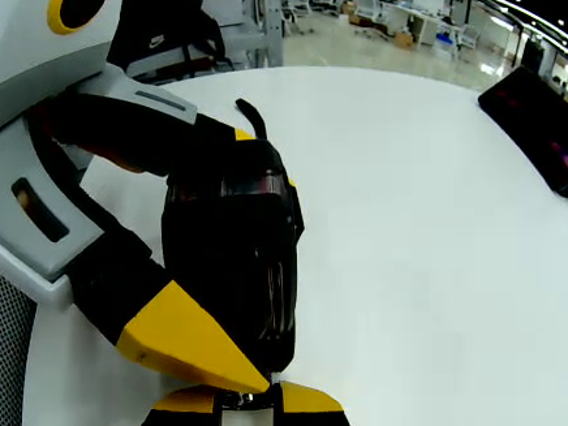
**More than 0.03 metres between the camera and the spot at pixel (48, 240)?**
yes

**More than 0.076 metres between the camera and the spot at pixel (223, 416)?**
yes

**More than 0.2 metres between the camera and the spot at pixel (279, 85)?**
yes

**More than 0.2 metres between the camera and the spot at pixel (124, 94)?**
no

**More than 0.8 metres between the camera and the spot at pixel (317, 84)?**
no

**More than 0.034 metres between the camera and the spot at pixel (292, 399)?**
yes

